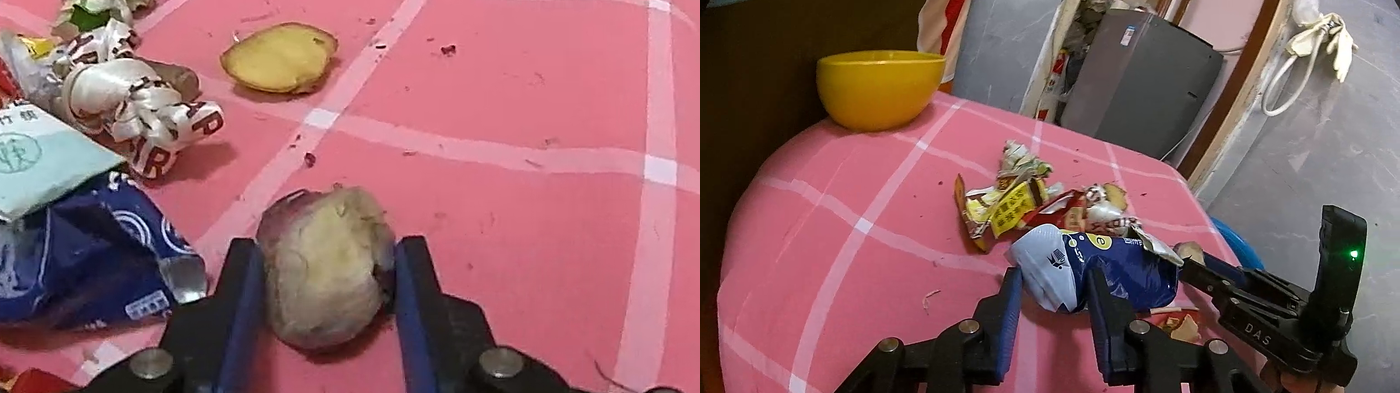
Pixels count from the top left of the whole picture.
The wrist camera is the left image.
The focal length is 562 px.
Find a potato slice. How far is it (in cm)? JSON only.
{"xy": [278, 58], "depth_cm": 19.0}
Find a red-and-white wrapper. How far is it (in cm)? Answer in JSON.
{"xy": [141, 115], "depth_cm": 15.1}
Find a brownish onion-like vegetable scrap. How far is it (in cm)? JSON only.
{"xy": [328, 278], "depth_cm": 10.8}
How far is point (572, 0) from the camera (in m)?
0.211
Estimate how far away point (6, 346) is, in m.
0.112
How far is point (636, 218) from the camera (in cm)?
11.7
